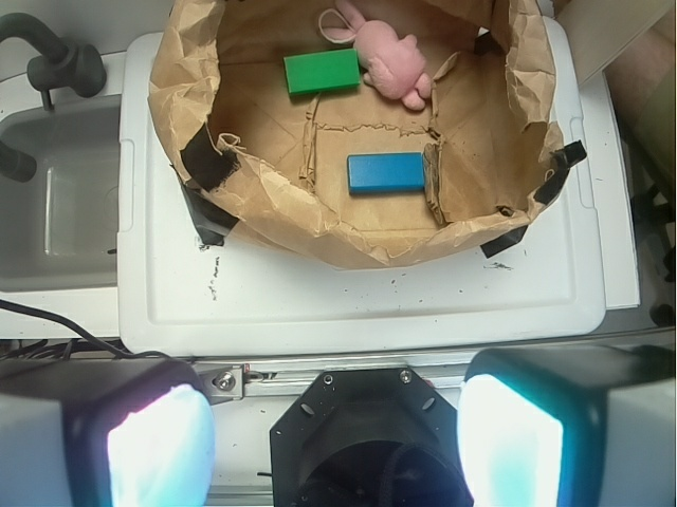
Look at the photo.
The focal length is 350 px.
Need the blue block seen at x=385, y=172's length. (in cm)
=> About 6.2 cm
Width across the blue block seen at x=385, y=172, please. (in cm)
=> About 3.3 cm
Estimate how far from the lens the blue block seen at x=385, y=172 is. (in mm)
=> About 285 mm
